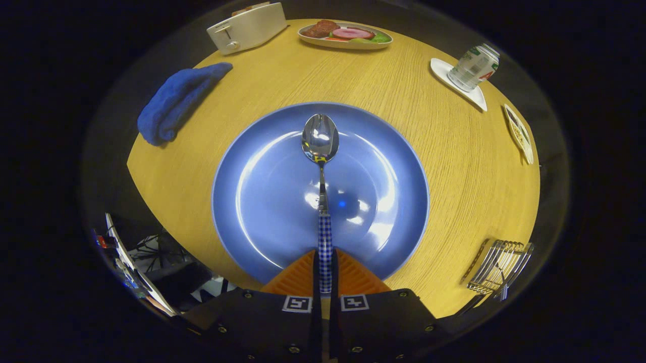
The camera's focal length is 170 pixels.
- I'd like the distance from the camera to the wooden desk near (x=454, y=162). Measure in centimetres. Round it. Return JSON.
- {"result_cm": 16}
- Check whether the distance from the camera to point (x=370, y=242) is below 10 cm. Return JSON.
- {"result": false}
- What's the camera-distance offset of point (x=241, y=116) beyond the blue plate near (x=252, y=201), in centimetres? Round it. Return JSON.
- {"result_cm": 3}
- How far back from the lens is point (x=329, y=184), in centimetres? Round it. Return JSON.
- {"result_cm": 15}
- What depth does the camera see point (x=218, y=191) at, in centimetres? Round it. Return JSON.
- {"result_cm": 13}
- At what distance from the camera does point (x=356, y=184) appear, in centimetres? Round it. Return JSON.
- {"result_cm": 15}
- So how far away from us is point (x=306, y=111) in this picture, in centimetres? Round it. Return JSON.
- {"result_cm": 14}
